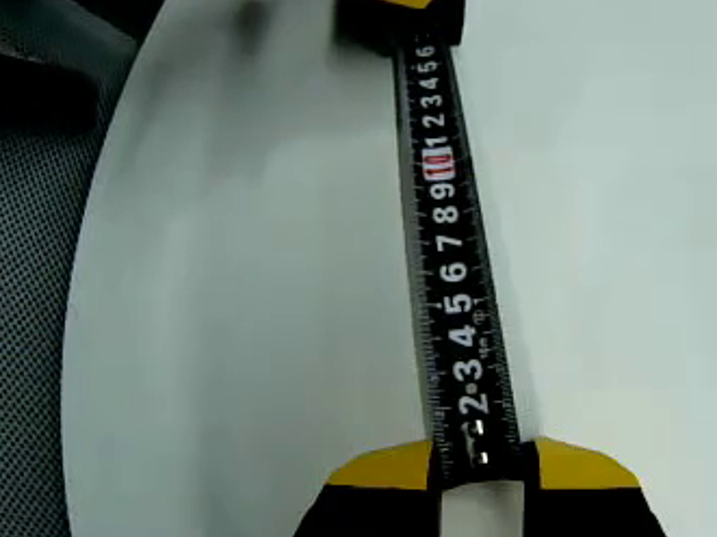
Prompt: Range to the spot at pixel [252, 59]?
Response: About 22.9 cm from the camera.

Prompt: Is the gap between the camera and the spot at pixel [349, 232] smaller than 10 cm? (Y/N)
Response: N

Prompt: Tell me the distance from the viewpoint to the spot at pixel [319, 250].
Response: About 17.2 cm.

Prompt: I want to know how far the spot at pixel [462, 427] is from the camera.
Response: Approximately 11.2 cm.

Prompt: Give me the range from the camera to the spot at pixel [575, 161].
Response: Roughly 14.9 cm.

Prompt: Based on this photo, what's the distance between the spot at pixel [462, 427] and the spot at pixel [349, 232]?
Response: About 8.5 cm.

